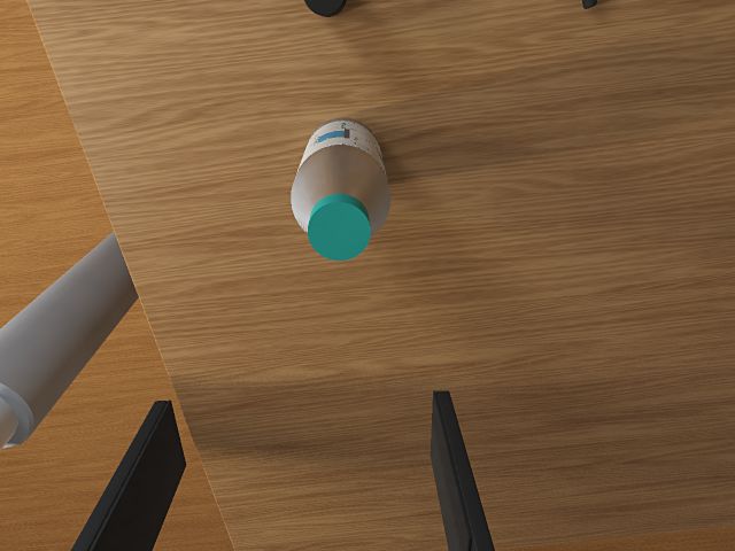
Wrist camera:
depth of the bottle at pixel (341, 188)
No need to be exact.
24 centimetres.

If you measured straight from the spot at pixel (69, 232) to the bottle at pixel (341, 188) with a ruler, what would you get? No need to be exact.
130 centimetres.

depth from camera for the spot at pixel (218, 276)
No need to be exact.
41 centimetres.

At what distance from the camera does the spot at pixel (724, 271) appear? No need to be exact.
42 centimetres.

Tell me the distance from the camera to the spot at pixel (8, 342). No need to be exact.
47 centimetres.

From the camera's point of view, which is nearer: the spot at pixel (36, 60) or the spot at pixel (69, 232)?
The spot at pixel (36, 60).

Give an estimate of the distance between the spot at pixel (36, 60) and the spot at pixel (8, 342). No need to be exact.
92 centimetres.

